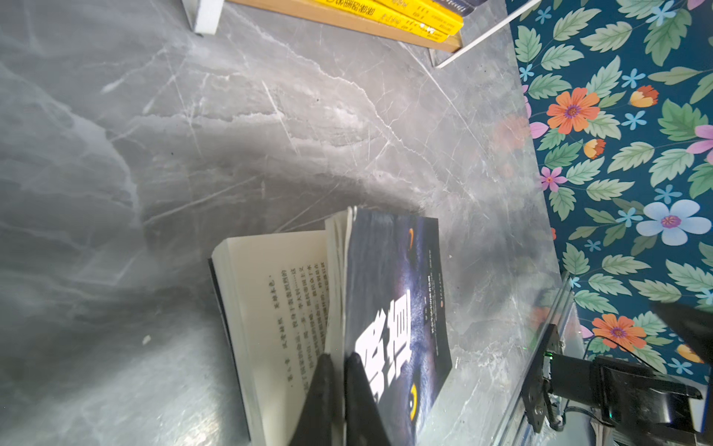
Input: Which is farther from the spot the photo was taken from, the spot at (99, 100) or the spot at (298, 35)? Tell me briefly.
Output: Probably the spot at (298, 35).
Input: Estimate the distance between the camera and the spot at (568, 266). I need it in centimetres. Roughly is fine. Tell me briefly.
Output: Close to 64cm.
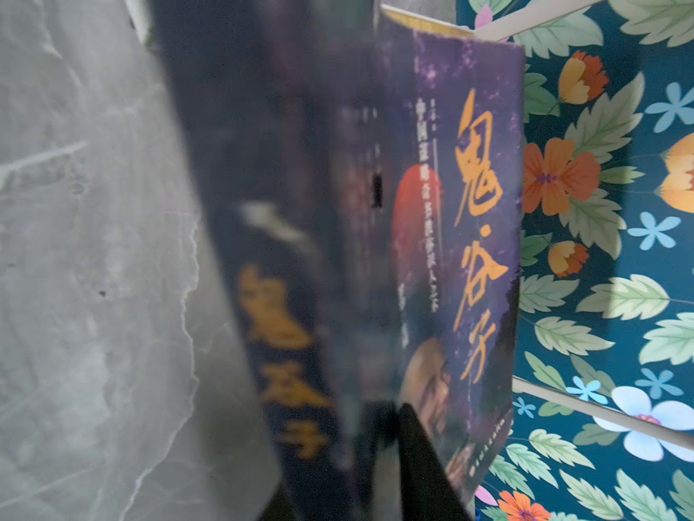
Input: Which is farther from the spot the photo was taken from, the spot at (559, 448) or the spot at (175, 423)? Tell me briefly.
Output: Probably the spot at (559, 448).
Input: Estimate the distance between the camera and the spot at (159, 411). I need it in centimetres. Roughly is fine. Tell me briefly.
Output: Close to 12cm.
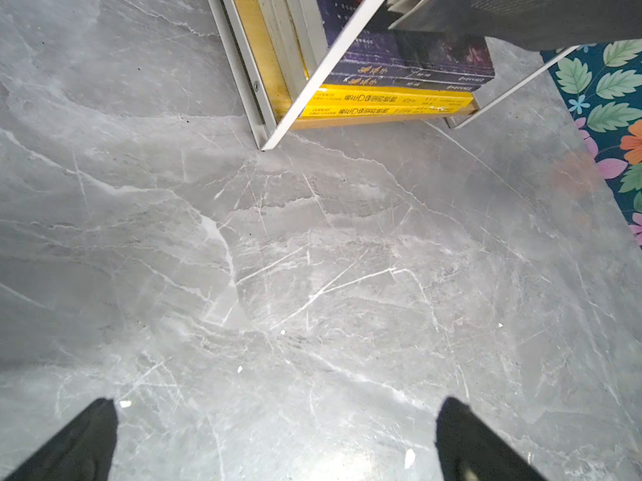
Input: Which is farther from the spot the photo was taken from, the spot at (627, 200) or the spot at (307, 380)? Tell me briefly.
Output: Probably the spot at (627, 200).
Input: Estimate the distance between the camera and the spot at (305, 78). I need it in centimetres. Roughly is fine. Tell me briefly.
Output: Close to 25cm.
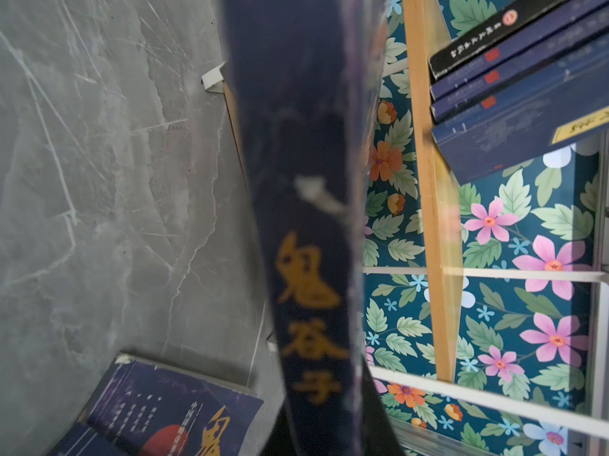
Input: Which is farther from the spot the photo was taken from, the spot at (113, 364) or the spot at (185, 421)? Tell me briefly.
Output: Probably the spot at (185, 421).
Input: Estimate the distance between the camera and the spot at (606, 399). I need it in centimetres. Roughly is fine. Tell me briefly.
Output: Close to 36cm.
